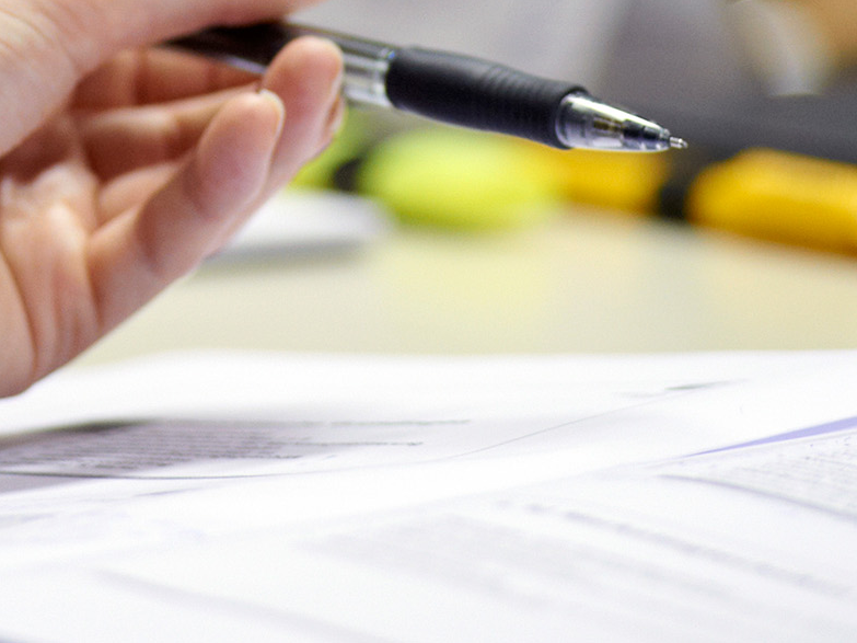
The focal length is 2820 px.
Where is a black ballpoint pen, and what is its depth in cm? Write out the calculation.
Position in the image: (450, 90)
Opposite edges: (174, 41), (681, 145)
Size in the image = √((681 − 174)² + (145 − 41)²) = 518 px
Physical size ≈ 9.6 cm
Depth = focal length × physical size / size in the image = 2820 × 9.6 / 518 = 52.3 cm
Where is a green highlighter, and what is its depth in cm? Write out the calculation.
Position in the image: (443, 178)
Opposite edges: (309, 164), (562, 187)
Size in the image = √((562 − 309)² + (187 − 164)²) = 254 px
Physical size ≈ 6.2 cm
Depth = focal length × physical size / size in the image = 2820 × 6.2 / 254 = 68.8 cm
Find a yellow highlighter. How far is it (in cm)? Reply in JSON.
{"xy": [772, 202], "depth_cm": 65.9}
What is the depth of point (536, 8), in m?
0.753
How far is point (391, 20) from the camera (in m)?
0.776
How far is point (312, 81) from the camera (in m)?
0.539
